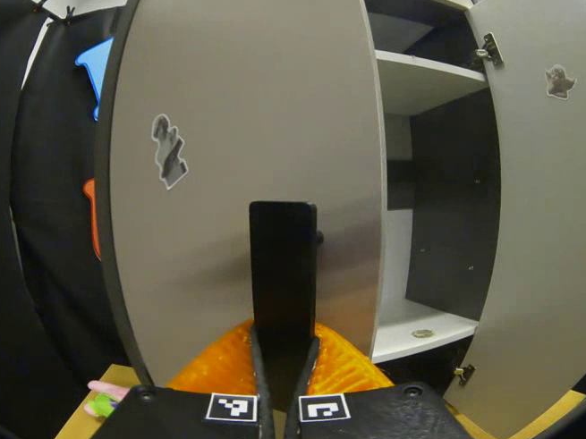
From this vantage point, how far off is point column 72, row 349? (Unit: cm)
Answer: Maybe 65.1 cm.
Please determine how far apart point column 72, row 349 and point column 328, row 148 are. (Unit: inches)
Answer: Straight line: 41.8 in.
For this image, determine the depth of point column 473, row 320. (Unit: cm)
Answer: That's 37.1 cm.
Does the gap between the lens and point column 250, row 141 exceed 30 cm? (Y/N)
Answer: N
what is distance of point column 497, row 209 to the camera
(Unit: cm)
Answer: About 32.8 cm from the camera.
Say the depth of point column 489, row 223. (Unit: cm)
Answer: Estimated at 34.9 cm.
